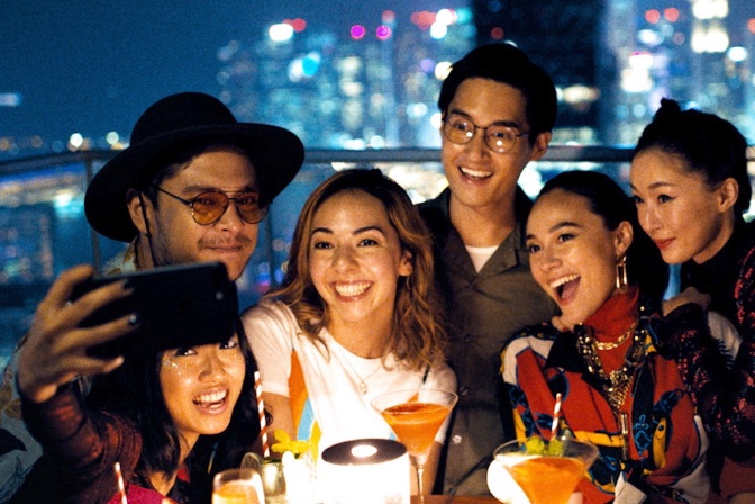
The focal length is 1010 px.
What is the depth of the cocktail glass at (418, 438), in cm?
197.0
